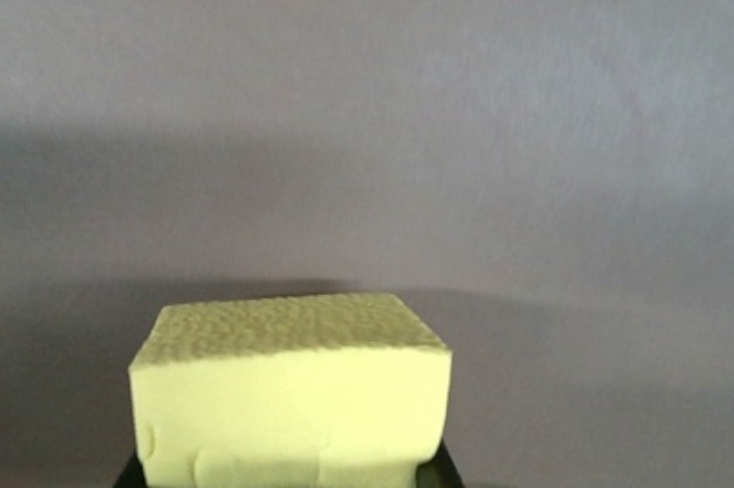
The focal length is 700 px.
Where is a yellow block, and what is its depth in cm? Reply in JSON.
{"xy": [288, 414], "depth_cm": 12.4}
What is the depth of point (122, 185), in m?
0.21
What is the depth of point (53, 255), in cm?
20.8
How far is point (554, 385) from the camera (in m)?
0.21
